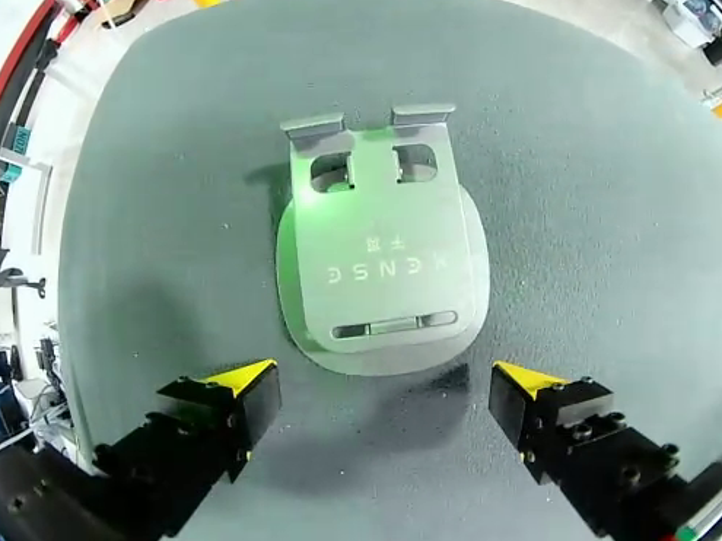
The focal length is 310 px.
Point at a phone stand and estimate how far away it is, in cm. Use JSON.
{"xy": [377, 257], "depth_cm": 10.2}
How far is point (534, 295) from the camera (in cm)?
12.1
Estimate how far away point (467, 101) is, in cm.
12.6
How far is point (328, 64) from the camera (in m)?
0.126
